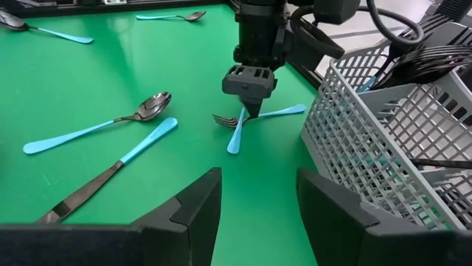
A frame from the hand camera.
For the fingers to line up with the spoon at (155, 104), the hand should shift 0.136 m left.
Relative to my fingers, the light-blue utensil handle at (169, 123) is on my left.
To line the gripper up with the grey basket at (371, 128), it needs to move 0.124 m right.
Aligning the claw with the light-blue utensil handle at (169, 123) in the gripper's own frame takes 0.115 m left and 0.058 m down.
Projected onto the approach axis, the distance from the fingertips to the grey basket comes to 0.130 m.
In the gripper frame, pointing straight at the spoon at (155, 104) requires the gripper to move down.
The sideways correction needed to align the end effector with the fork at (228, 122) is 0.024 m left.
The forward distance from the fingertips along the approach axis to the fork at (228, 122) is 0.264 m.
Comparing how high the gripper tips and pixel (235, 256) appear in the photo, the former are higher.
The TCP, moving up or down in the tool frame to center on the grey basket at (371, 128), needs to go 0.023 m down.
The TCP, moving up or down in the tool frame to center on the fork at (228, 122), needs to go 0.059 m down.
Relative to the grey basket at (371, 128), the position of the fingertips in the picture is lower.
